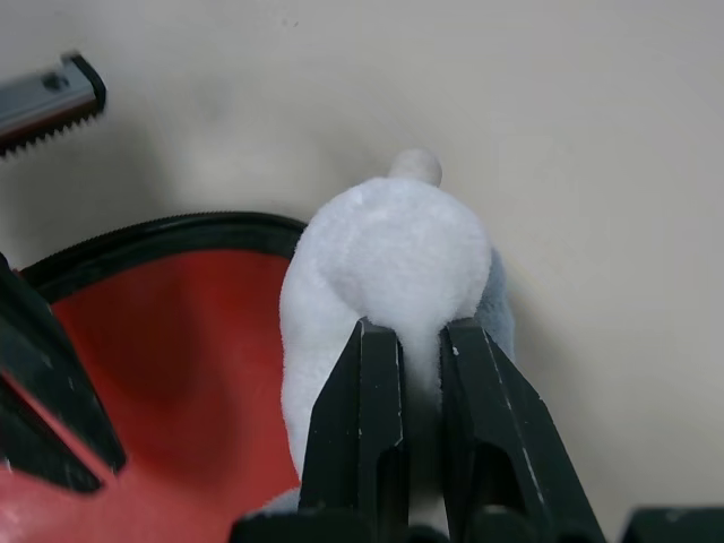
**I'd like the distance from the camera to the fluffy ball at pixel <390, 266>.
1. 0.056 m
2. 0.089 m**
2

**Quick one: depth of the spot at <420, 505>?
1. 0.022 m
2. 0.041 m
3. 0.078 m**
3

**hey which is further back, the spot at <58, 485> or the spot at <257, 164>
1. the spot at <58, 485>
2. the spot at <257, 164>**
2

